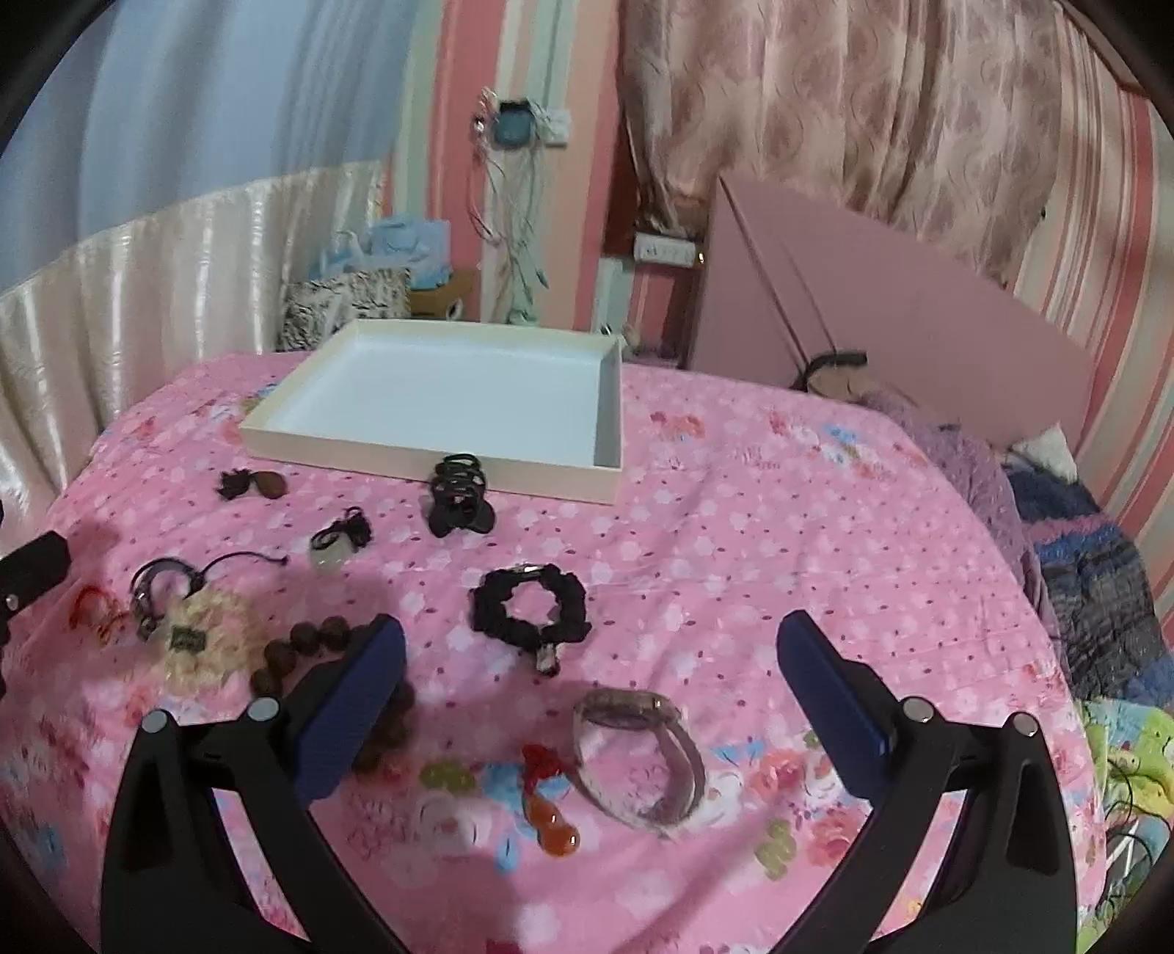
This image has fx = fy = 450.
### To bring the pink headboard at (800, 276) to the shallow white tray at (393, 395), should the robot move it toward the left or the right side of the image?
left

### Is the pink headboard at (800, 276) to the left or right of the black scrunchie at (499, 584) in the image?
right

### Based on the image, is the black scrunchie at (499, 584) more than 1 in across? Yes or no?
yes

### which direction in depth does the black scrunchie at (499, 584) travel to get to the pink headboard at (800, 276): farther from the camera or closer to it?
farther

